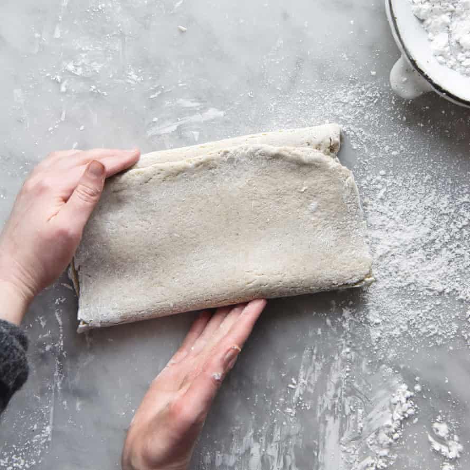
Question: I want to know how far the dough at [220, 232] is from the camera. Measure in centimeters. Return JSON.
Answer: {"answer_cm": 78.2}

